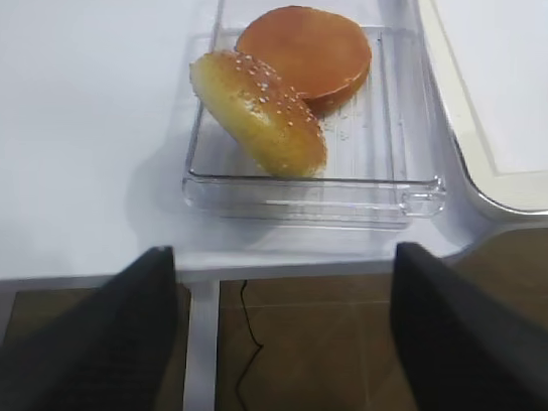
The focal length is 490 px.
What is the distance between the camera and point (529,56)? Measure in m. Roughly 0.354 meters.
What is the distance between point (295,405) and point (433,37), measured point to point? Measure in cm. Approximately 84.4 centimeters.
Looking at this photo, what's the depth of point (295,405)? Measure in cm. It's about 102.0 centimeters away.
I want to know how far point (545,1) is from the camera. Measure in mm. It's about 385 millimeters away.
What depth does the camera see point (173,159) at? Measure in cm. 32.4 centimeters.
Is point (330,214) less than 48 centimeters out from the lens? yes
